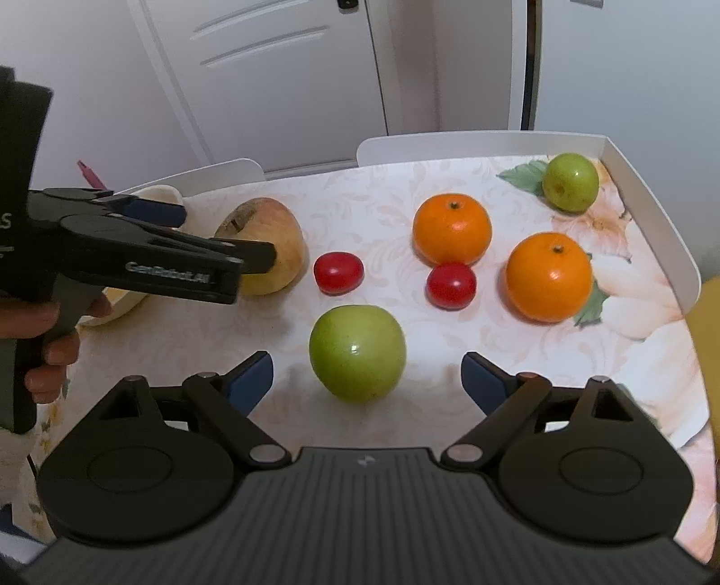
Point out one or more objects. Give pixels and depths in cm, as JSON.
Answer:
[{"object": "smaller green apple", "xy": [571, 182], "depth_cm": 23.4}]

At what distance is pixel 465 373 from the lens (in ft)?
0.422

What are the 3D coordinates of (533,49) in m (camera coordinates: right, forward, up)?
(0.191, 0.275, 0.254)

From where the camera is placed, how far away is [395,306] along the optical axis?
0.772ft

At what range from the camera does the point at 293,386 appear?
0.686 ft

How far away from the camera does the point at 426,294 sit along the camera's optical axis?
0.777 feet

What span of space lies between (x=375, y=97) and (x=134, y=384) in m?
1.223

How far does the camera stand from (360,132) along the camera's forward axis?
1215 millimetres

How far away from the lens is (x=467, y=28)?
0.435m

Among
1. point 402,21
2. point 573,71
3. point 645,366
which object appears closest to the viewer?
point 645,366

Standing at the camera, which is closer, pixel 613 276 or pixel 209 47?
pixel 613 276

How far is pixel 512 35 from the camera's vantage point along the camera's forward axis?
0.864ft

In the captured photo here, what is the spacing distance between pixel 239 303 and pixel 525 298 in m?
0.212

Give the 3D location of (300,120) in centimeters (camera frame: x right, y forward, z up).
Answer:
(-24.0, 117.2, 59.9)

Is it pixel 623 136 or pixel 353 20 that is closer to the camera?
pixel 623 136

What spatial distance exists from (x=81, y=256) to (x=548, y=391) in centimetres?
16.0

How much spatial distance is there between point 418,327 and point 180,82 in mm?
1339

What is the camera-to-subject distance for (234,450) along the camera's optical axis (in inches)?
2.28
